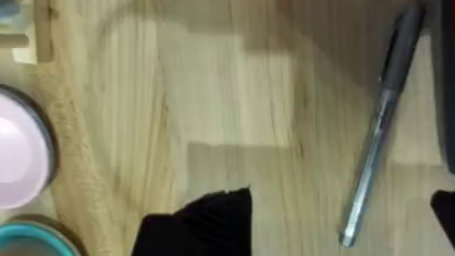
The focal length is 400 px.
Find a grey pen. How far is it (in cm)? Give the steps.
Location: (380, 128)
Edge pixels: (342, 245), (416, 0)
Apparent size = √((416 − 342)² + (245 − 0)²) = 256 px
Physical size ≈ 14.3 cm
Distance = focal length × physical size ÷ apparent size = 400 × 14.3 ÷ 256 = 22.3 cm
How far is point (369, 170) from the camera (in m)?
0.23
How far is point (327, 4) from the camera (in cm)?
21.6
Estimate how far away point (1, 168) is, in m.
0.26
